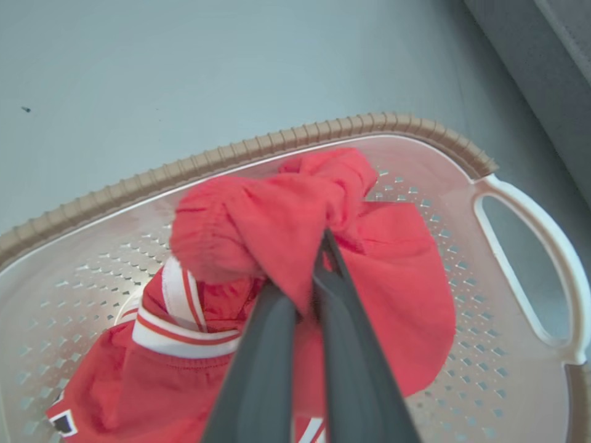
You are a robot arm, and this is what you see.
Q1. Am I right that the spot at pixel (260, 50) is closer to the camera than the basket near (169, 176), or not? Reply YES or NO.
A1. NO

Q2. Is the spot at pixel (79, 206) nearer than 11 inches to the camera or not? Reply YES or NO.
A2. YES

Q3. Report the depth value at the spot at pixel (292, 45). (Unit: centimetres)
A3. Looks like 34 centimetres.

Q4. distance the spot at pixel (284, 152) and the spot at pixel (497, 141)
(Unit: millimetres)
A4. ~332 millimetres

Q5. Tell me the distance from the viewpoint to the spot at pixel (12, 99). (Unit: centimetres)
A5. Roughly 29 centimetres from the viewpoint.

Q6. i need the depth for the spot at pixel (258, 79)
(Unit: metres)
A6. It's roughly 0.33 metres from the lens.

